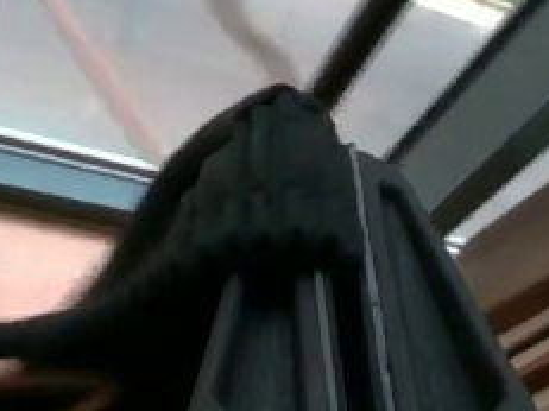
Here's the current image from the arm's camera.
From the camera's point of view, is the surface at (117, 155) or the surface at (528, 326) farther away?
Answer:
surface at (117, 155)
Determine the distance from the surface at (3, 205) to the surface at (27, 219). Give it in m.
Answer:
0.05
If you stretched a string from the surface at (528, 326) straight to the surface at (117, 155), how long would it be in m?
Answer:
0.77
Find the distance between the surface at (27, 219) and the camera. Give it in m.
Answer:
1.30
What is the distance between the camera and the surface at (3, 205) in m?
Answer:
1.30
